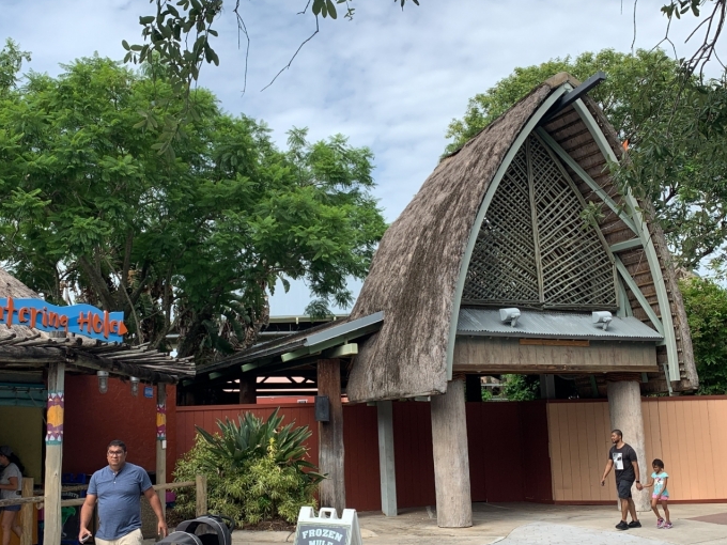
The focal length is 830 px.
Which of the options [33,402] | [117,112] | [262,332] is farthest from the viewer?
[262,332]

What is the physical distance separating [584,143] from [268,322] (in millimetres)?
17042

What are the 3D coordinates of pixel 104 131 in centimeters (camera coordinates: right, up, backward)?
(-543, 293, -1736)

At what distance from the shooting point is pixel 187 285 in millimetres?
19296

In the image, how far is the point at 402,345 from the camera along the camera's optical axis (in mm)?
13804

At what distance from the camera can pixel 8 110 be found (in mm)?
17011

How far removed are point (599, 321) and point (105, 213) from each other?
33.5ft

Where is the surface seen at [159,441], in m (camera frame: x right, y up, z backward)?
(-3.13, -2.60, -12.47)

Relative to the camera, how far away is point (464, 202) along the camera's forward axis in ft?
45.3

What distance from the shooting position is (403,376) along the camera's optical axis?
44.2 ft

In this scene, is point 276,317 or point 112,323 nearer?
point 112,323

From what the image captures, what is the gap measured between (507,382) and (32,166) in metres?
18.1

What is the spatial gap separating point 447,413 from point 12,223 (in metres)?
10.8

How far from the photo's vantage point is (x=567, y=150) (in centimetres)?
1584

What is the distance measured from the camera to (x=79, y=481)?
43.8ft

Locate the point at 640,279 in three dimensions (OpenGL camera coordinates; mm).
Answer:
(5213, -142, -15722)

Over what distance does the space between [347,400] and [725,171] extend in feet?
27.7

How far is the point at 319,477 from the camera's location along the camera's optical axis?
1406 centimetres

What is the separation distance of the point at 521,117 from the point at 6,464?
9.65 m

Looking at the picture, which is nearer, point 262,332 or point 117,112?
point 117,112

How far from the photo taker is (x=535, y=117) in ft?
46.5

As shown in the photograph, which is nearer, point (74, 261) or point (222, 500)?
point (222, 500)

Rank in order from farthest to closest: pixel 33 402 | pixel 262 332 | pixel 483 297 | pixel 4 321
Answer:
pixel 262 332, pixel 483 297, pixel 33 402, pixel 4 321
